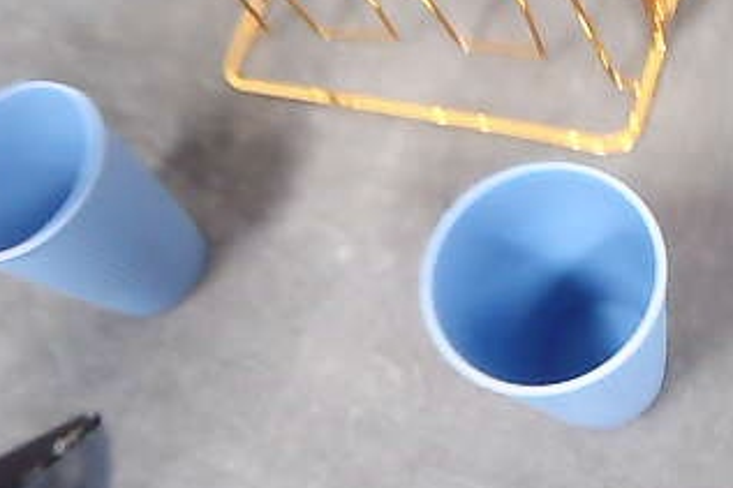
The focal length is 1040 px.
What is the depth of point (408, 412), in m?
0.456
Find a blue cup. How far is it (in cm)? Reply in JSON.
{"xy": [35, 193], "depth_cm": 49.1}
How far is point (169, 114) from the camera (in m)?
0.560
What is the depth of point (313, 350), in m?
0.481
